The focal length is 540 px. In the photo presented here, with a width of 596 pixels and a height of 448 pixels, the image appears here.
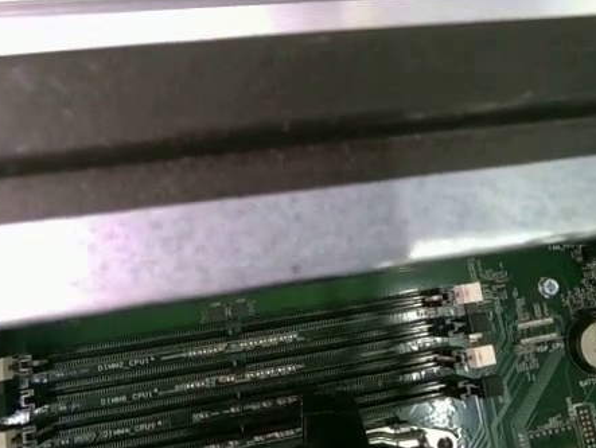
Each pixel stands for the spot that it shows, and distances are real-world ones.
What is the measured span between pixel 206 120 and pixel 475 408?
0.594 ft

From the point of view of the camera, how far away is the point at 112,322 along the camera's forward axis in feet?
0.575

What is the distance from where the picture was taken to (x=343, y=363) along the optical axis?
183mm

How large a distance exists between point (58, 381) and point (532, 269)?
0.170 meters

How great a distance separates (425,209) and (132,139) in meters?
0.022

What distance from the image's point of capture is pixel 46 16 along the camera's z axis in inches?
8.42

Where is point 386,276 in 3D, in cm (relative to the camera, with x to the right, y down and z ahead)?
(3.2, 1.9, 19.0)

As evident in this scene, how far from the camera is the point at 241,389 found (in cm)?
17.7

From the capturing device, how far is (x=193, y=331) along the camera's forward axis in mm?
178

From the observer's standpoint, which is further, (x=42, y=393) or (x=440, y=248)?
(x=42, y=393)

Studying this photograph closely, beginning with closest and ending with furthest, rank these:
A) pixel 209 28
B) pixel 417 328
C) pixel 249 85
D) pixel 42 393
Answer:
pixel 249 85 → pixel 42 393 → pixel 417 328 → pixel 209 28

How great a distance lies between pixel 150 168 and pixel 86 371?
0.505ft

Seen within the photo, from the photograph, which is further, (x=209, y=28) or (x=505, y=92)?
(x=209, y=28)

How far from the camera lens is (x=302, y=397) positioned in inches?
7.04

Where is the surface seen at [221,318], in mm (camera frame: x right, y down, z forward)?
(-26, 31, 180)

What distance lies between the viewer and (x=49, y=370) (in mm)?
168

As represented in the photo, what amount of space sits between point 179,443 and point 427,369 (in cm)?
8.6

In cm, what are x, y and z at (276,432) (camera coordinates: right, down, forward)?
(-0.7, 6.8, 17.6)

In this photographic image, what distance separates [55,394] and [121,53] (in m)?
0.158

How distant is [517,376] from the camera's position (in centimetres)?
19.3

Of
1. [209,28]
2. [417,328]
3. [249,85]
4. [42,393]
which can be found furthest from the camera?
[209,28]

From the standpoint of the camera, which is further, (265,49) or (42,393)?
(42,393)

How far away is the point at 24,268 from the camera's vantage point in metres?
0.035
